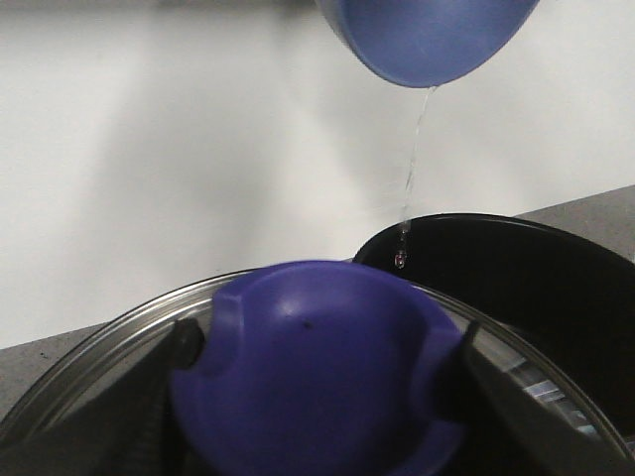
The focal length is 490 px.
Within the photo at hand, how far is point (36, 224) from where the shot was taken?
37.4 cm

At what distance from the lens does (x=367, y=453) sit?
0.097 metres

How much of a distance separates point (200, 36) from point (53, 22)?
96 mm

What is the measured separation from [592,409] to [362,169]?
1.122ft

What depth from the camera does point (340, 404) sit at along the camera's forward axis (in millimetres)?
104

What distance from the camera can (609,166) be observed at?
659 millimetres

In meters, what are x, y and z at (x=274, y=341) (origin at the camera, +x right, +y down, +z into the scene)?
(-0.010, 0.028, 0.111)

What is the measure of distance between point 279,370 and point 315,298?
0.019 m

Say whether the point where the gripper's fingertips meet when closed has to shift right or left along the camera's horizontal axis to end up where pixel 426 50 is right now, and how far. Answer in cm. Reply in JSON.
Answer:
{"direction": "right", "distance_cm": 5.4}

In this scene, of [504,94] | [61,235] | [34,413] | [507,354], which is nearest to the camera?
[34,413]

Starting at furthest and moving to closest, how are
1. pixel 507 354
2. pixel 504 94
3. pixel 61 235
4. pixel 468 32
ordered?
pixel 504 94
pixel 61 235
pixel 468 32
pixel 507 354

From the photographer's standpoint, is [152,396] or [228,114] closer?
[152,396]

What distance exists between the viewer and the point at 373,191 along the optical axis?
50.4 cm

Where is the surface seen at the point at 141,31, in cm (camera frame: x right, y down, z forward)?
(-12.3, -13.0, 34.4)

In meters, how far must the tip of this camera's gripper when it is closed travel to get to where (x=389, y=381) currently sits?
0.019

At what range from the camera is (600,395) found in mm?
311

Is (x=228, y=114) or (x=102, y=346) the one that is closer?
(x=102, y=346)

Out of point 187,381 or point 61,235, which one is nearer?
point 187,381

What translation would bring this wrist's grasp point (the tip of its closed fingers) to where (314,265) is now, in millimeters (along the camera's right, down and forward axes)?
(-1, -22, 3)

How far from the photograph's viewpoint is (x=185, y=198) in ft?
1.366

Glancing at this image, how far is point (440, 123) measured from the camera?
499mm

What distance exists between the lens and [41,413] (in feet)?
0.473

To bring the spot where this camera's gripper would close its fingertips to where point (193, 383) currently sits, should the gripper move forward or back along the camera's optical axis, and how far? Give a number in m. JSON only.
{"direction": "back", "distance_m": 0.022}

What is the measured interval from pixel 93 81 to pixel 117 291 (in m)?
0.182

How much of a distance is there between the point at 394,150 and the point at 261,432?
41.5cm

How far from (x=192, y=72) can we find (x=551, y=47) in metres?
0.373

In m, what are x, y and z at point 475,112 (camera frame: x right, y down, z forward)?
(0.164, -0.110, 0.512)
